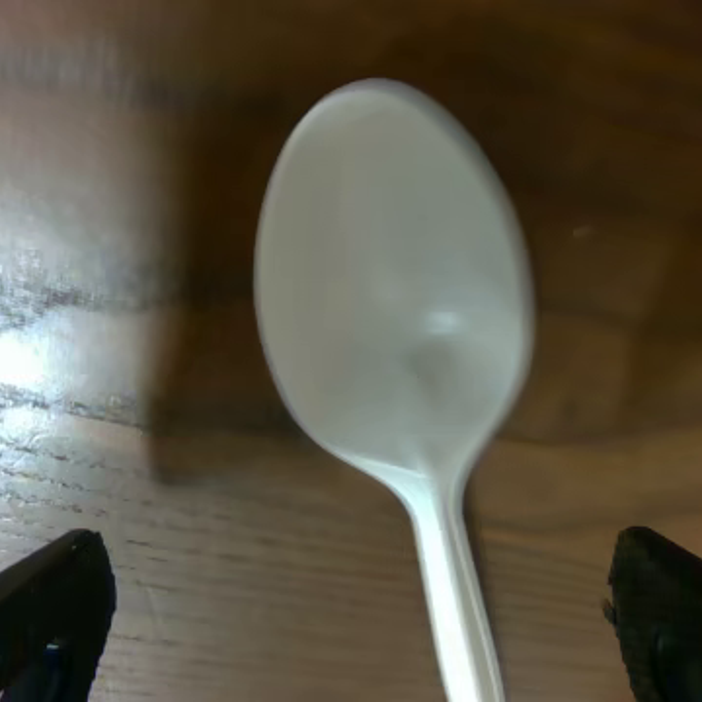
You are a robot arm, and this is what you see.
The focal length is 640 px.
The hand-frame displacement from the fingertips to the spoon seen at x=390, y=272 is 6 mm to the right, 43 mm up and 16 mm forward.
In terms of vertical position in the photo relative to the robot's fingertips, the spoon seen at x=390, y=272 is further up.
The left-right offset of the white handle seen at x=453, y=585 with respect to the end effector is 20 mm to the right.
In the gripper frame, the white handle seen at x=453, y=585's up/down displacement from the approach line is 22 mm down.
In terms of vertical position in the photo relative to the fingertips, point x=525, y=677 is further down.
